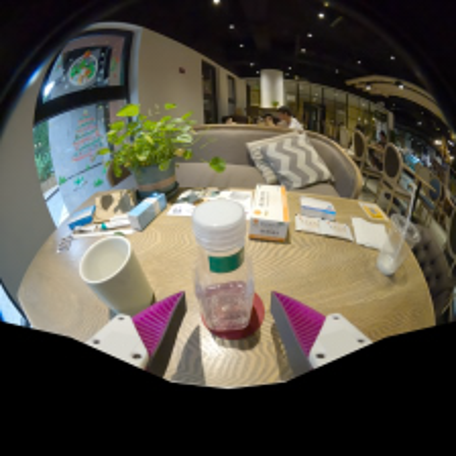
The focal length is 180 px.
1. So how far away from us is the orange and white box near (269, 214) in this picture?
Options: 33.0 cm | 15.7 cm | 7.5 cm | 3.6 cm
33.0 cm
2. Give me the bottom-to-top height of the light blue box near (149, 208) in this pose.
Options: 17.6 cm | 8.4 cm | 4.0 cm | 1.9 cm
4.0 cm
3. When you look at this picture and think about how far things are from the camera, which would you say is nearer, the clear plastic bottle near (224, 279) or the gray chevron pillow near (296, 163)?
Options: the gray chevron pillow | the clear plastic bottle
the clear plastic bottle
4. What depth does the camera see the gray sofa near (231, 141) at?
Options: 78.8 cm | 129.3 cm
129.3 cm
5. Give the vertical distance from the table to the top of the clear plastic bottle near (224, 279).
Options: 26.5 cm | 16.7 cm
16.7 cm
